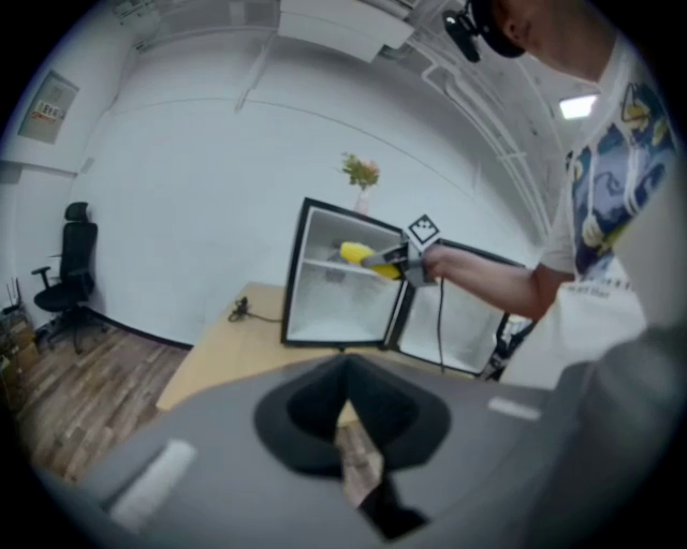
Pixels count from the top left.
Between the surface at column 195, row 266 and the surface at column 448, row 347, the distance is 5 feet.
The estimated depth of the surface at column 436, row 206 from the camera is 5 feet.
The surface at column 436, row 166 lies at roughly 5 feet from the camera.
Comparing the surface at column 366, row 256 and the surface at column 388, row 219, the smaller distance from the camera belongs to the surface at column 366, row 256.
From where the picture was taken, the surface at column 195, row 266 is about 3 feet away.
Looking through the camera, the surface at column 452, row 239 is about 5 feet away.
